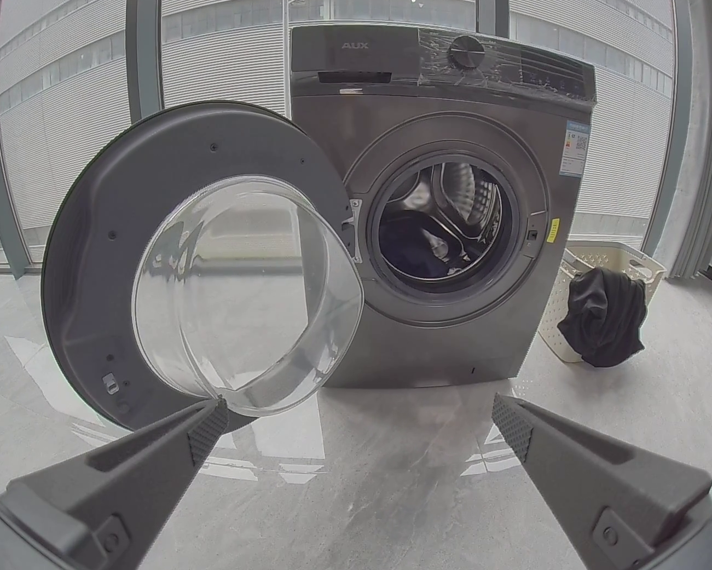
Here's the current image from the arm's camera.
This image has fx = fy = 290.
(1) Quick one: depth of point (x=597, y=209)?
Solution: 53.3 in.
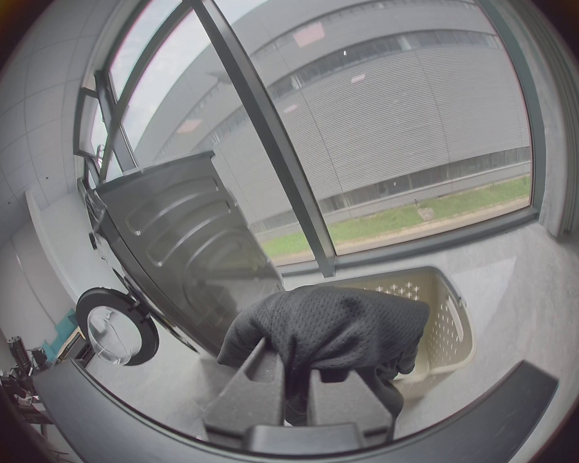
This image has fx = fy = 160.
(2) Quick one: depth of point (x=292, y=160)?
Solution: 29.8 in.
